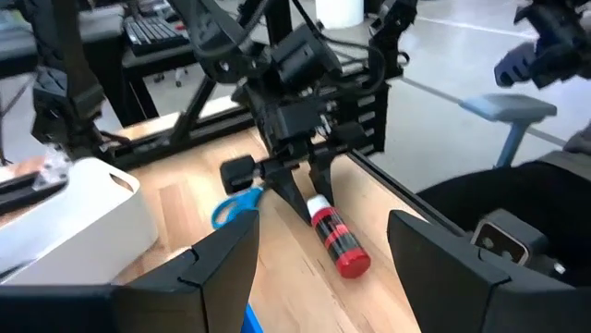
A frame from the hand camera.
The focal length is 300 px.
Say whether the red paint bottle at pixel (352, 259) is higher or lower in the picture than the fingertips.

lower

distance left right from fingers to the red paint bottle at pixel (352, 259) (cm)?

4.0 cm right

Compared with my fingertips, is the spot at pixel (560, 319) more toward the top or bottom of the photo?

bottom

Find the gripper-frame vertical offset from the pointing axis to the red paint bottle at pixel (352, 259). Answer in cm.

12.1 cm down

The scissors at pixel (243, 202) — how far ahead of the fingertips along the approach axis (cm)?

26.2 cm

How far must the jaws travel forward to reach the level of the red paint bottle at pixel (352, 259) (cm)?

14.1 cm

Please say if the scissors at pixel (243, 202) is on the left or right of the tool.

left

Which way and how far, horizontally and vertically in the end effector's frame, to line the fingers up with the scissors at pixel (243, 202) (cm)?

8.4 cm left, then 12.1 cm down

